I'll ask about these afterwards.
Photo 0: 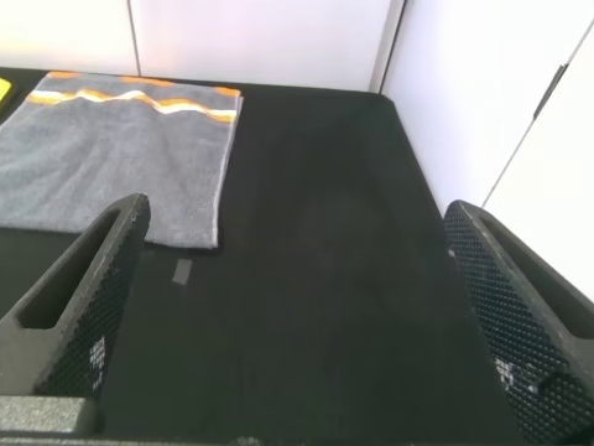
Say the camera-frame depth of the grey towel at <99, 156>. 49.0 cm.
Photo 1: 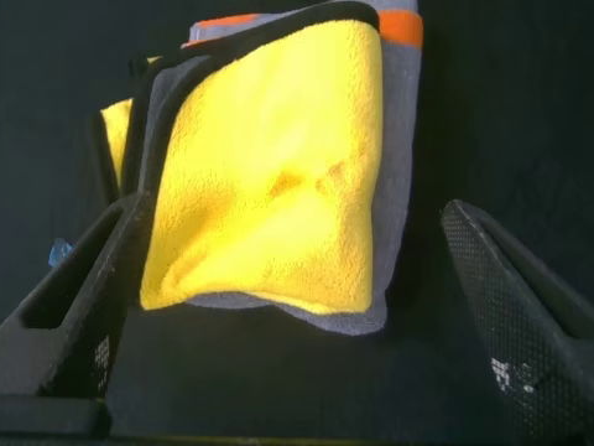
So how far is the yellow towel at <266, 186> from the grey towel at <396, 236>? 8.5 cm.
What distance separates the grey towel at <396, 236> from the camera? 23.4 cm.
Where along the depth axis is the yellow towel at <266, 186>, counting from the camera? 19.3 cm.
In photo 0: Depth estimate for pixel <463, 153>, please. 47.7 cm.
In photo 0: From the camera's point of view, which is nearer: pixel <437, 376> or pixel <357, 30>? Pixel <437, 376>.
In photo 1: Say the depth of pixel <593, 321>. 8.5 cm.
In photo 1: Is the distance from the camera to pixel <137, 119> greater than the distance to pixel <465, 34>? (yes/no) No.
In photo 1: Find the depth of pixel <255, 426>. 28.2 cm.
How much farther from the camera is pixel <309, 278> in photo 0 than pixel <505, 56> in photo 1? 15.9 cm.
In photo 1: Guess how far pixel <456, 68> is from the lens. 25.1 cm.
